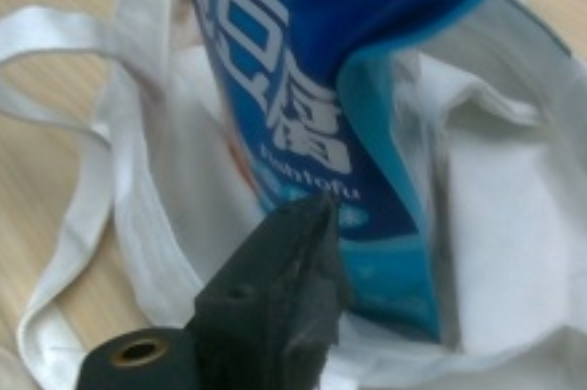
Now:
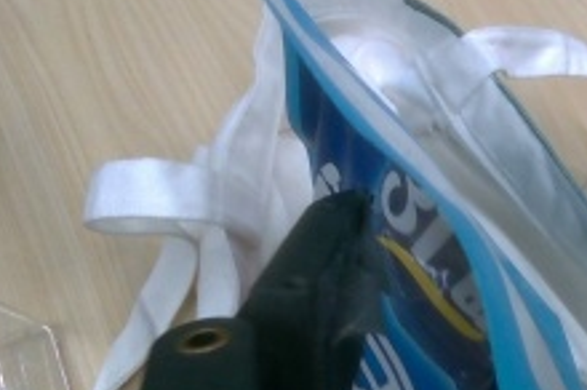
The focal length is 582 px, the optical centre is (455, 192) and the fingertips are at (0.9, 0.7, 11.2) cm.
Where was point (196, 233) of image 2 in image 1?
[108, 137]
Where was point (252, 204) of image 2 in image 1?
[147, 58]
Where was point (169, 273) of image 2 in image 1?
[90, 191]
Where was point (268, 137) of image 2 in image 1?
[158, 20]
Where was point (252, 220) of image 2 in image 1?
[149, 68]
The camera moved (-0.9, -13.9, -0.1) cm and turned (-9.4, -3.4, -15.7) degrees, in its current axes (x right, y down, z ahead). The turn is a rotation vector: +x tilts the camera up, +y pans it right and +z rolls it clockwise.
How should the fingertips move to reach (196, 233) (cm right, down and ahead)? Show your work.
In image 1: (108, 137)
Lens distortion: small
Without the rotation = (108, 137) rotated by (9.4, 3.4, 15.7) degrees = (180, -47)
Disparity in y = -47 - 233 = -280 px
Pixels from centre = -47 - 192 = -239 px
Depth = (focal length * move down - pixels from centre * move ahead) / disparity = (582 * (-13.9) - (-239) * (-0.1)) / (-280) = (-8089.8 - 23.9) / (-280) = -8113.7 / (-280) = 29.0 cm
Right of the camera = (x - centre x) * depth / focal length = (196 - 455) * 29.0 / 582 = -12.9 cm
Down from the camera = (y - centre y) * depth / focal length = (233 - 192) * 29.0 / 582 = 2.0 cm
From the fingertips = (right, down, depth) - fingertips = (-12.9, 2.0, 29.0) - (0.9, 0.7, 11.2) = (-13.8, 1.3, 17.8) cm
Between the fingers? no
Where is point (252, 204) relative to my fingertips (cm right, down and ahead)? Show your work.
In image 1: (147, 58)
Lens distortion: small
Without the rotation = (147, 58) rotated by (9.4, 3.4, 15.7) degrees = (234, -120)
Disparity in y = -120 - 204 = -324 px
Pixels from centre = -120 - 192 = -312 px
Depth = (focal length * move down - pixels from centre * move ahead) / disparity = (582 * (-13.9) - (-312) * (-0.1)) / (-324) = (-8089.8 - 31.2) / (-324) = -8121 / (-324) = 25.1 cm
Right of the camera = (x - centre x) * depth / focal length = (252 - 455) * 25.1 / 582 = -8.8 cm
Down from the camera = (y - centre y) * depth / focal length = (204 - 192) * 25.1 / 582 = 0.5 cm
From the fingertips = (right, down, depth) - fingertips = (-8.8, 0.5, 25.1) - (0.9, 0.7, 11.2) = (-9.7, -0.2, 13.9) cm
Between the fingers? no
